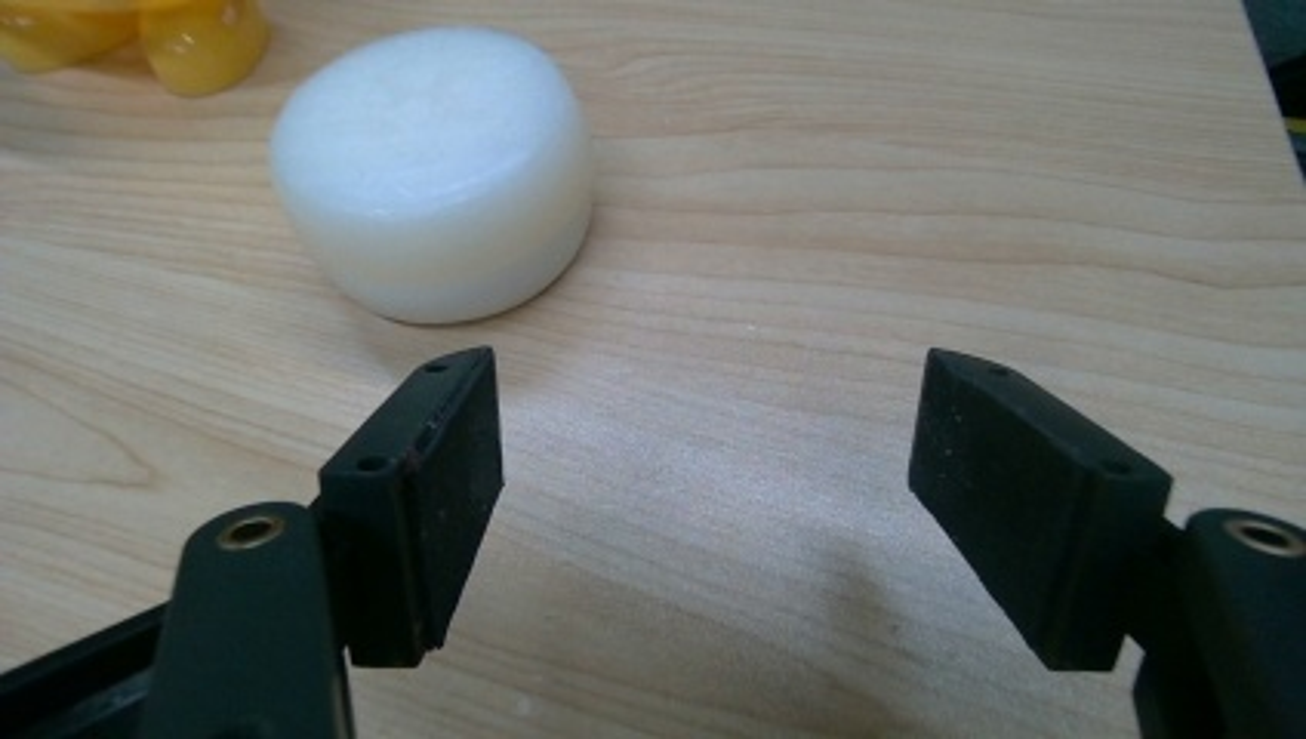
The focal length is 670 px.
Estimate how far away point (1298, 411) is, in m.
0.131
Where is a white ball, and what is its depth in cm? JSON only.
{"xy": [432, 170], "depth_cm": 12.4}
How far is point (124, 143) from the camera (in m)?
0.192
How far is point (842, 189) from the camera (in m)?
0.169
